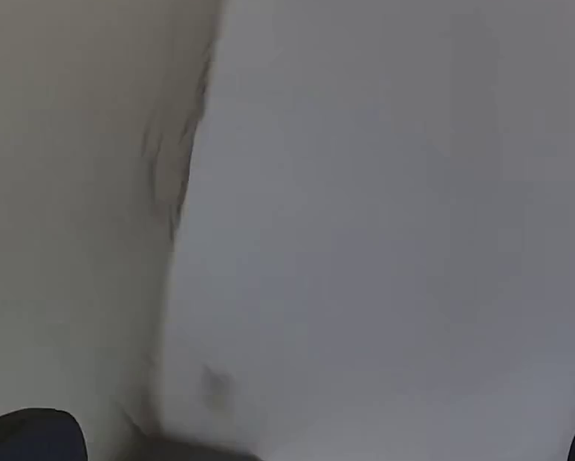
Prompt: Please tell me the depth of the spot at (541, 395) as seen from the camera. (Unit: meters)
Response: About 1.53 m.

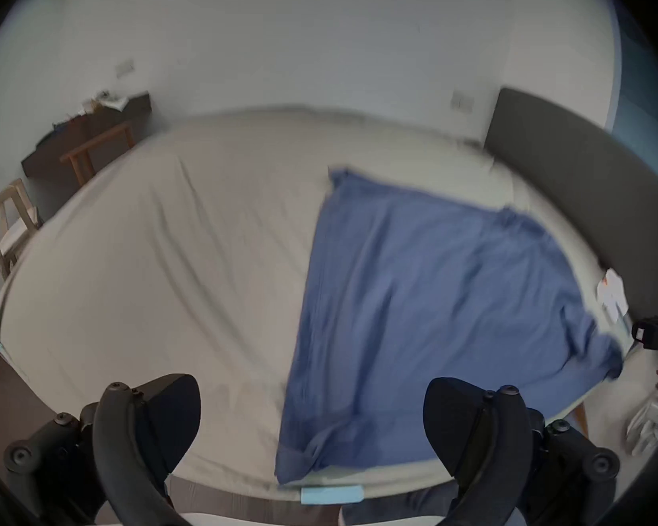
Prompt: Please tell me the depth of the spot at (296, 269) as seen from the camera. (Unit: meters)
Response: About 0.28 m.

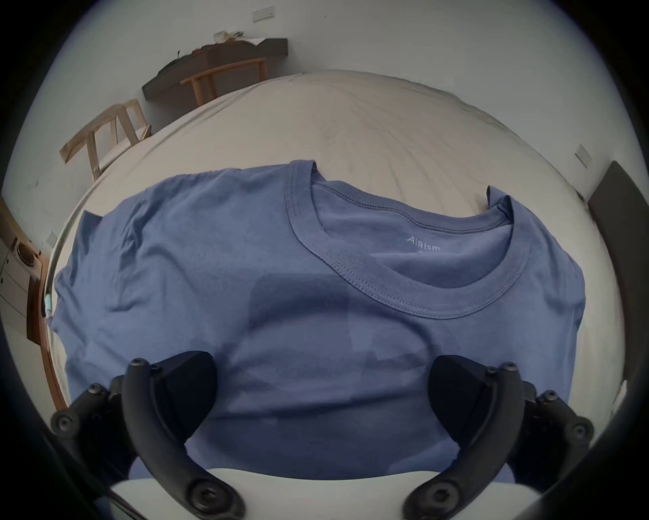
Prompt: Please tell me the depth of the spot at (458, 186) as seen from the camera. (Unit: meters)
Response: About 0.16 m.

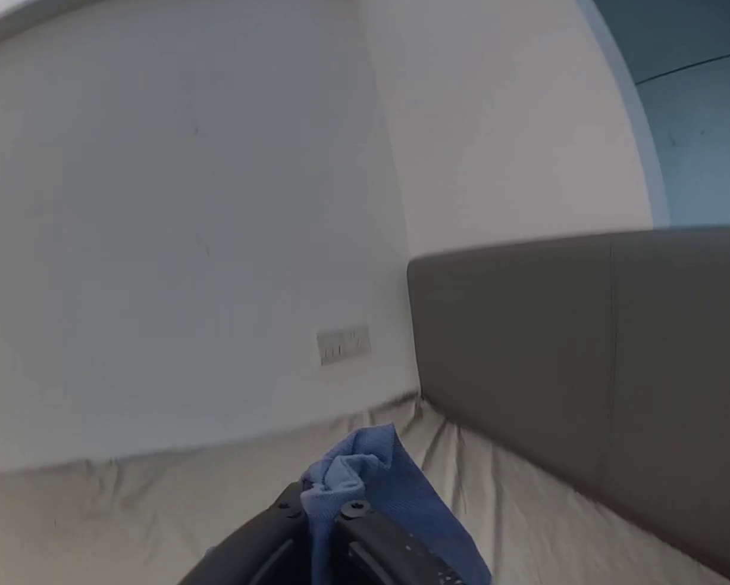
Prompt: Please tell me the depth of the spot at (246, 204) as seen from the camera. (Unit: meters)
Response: About 1.02 m.

